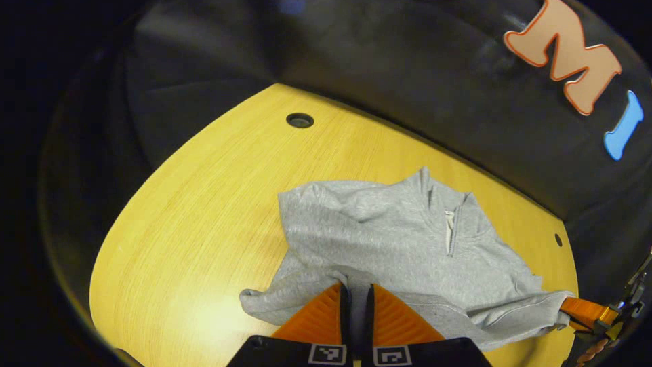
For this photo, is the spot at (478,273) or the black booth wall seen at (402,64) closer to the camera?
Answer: The spot at (478,273)
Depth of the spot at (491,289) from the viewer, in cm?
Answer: Roughly 22.4 centimeters
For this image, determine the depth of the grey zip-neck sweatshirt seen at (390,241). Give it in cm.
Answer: Roughly 25.7 centimeters
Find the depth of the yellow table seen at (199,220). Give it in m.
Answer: Roughly 0.233 meters
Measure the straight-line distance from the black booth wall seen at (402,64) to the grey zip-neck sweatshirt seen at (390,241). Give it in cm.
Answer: Roughly 31.5 centimeters
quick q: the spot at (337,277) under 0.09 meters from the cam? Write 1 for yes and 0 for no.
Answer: 0
